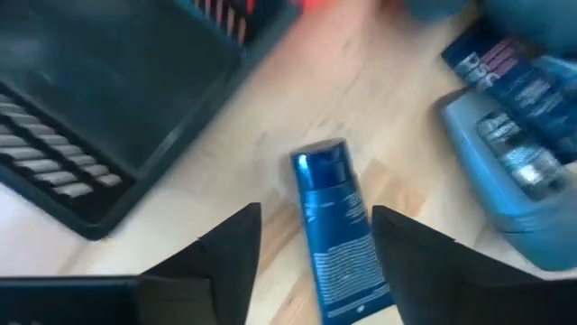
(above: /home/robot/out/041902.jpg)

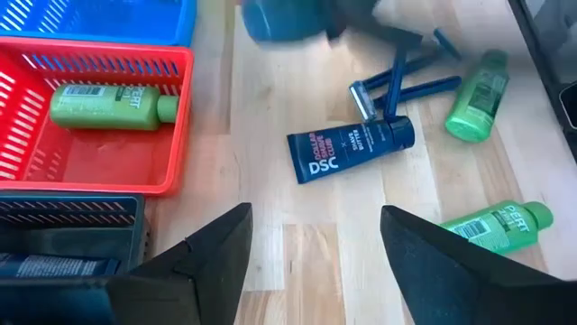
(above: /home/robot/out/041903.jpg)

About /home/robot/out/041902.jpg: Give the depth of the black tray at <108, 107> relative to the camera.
0.136 m
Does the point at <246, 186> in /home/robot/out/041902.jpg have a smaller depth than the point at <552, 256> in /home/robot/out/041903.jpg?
Yes
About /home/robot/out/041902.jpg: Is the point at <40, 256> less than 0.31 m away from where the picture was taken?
Yes
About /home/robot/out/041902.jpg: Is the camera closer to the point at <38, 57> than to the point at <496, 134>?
Yes
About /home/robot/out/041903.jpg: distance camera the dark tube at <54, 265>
0.198 m
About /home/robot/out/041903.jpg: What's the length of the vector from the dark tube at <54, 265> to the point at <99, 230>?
0.034 m
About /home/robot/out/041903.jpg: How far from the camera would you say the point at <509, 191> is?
0.254 m
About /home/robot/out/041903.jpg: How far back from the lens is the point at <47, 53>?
0.220 m
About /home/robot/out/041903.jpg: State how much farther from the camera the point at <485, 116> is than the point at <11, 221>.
0.039 m
